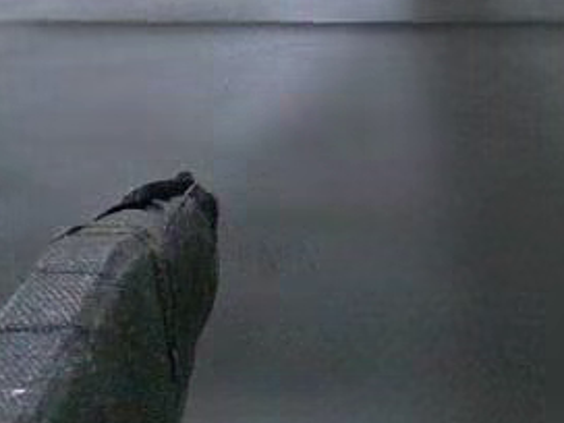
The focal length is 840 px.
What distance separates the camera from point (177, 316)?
9.3cm

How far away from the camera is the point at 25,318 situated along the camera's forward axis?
7.7 centimetres

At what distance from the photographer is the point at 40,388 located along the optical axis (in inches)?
2.76

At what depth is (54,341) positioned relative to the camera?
7.4cm

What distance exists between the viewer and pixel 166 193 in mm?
102

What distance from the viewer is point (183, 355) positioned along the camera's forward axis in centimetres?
9.3

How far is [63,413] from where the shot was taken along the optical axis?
71 mm
